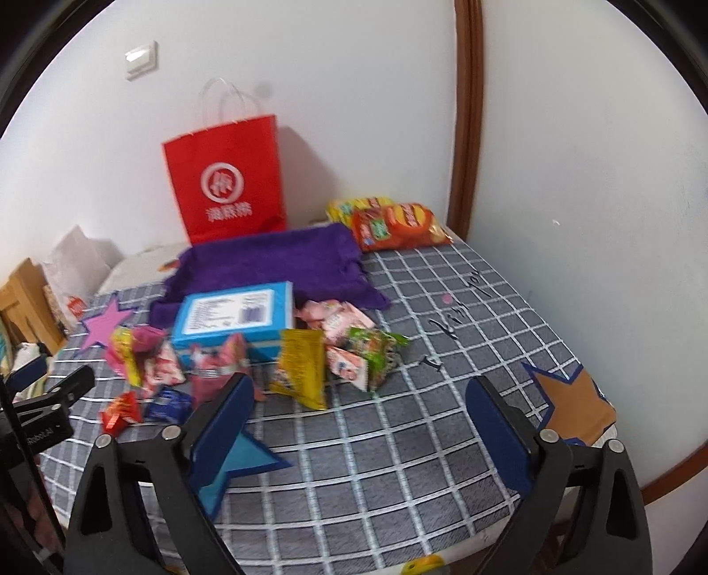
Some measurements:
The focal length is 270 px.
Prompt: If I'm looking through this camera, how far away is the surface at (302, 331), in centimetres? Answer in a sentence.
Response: Seen from the camera, the surface at (302, 331) lies at a depth of 26.7 cm.

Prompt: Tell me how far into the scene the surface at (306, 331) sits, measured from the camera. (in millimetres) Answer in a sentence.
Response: Seen from the camera, the surface at (306, 331) lies at a depth of 270 mm.

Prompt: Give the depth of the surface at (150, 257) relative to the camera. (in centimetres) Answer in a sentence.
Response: The depth of the surface at (150, 257) is 54.1 cm.

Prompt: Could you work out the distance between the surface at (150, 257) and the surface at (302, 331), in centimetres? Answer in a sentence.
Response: A straight line from the surface at (150, 257) to the surface at (302, 331) would be 56.9 cm long.

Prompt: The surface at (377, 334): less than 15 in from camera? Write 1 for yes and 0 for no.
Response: 1

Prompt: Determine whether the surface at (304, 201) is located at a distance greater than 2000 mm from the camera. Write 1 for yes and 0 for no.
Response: 0

